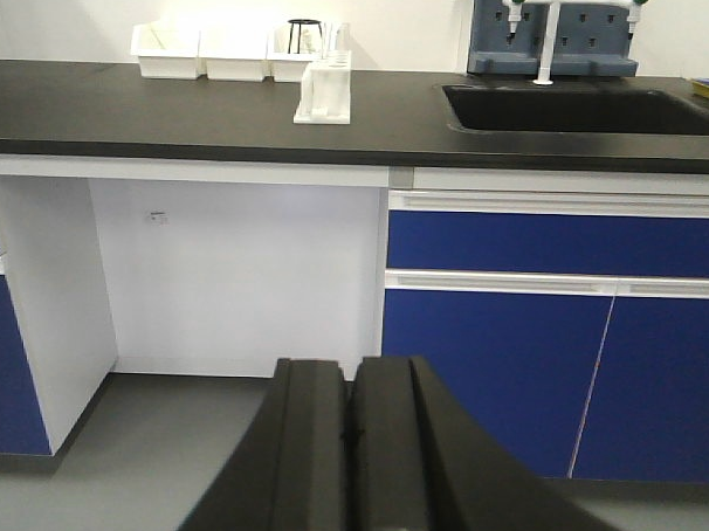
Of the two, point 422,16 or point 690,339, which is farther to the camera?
point 422,16

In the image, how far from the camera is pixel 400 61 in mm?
1528

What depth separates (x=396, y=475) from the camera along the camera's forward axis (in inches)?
3.31

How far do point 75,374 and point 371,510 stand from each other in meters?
1.381

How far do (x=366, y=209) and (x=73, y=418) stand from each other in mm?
802

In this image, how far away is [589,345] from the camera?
40.81 inches

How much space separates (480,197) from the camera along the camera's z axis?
0.920 meters

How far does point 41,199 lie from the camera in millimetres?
1113

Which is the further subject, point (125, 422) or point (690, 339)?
point (125, 422)

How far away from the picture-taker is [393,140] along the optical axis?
3.033 feet

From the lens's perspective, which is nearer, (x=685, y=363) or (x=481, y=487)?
(x=481, y=487)

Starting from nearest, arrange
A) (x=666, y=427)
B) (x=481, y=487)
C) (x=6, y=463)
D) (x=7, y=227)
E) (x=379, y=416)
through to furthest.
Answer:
1. (x=481, y=487)
2. (x=379, y=416)
3. (x=7, y=227)
4. (x=666, y=427)
5. (x=6, y=463)

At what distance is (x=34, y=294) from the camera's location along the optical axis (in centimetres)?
110.9

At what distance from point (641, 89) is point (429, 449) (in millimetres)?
1484

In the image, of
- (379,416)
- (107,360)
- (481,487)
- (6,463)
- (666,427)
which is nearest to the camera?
(481,487)

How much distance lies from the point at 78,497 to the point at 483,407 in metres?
0.834

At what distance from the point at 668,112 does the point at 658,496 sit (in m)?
0.815

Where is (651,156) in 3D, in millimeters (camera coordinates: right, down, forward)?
(442, -164, 872)

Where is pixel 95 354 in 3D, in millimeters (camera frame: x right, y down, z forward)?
(-616, 213, 1388)

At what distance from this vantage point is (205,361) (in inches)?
59.29

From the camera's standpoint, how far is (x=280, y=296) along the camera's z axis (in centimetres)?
140.8

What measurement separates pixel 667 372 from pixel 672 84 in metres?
0.751

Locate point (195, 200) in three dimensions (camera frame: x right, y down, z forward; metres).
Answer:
(-0.359, -0.147, 1.306)
